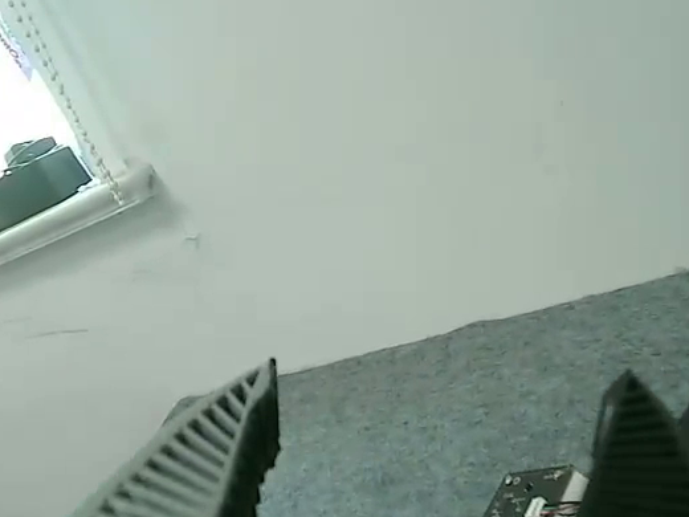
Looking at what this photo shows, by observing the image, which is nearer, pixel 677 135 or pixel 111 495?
pixel 111 495

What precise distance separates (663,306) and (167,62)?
0.484 meters

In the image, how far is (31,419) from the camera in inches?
32.14

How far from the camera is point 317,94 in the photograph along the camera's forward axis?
538 mm

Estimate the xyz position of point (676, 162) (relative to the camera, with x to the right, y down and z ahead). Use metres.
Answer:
(0.267, -0.077, 0.487)

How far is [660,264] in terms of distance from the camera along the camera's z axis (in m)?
0.523

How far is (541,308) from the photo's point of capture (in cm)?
56.7

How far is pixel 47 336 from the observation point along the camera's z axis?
0.743 meters

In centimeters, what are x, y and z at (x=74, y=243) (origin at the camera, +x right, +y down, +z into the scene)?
(-30.4, -1.7, 67.4)

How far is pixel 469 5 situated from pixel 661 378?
0.315 metres

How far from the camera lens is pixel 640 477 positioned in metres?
0.087

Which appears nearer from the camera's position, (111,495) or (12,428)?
(111,495)

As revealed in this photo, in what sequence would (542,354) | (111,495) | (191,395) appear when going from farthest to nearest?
(191,395) > (542,354) > (111,495)

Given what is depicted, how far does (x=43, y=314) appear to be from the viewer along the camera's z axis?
73.1cm

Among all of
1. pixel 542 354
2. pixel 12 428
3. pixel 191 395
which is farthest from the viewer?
pixel 12 428

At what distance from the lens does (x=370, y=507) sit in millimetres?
433

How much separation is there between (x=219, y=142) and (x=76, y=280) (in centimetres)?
26.2

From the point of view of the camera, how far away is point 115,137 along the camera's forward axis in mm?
606

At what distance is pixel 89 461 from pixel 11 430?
0.124 meters

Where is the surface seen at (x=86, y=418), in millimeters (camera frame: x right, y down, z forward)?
(-341, 211, 787)

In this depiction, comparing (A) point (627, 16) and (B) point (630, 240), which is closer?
(A) point (627, 16)

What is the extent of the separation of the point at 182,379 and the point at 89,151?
28.4 cm

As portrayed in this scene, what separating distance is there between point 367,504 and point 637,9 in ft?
1.368
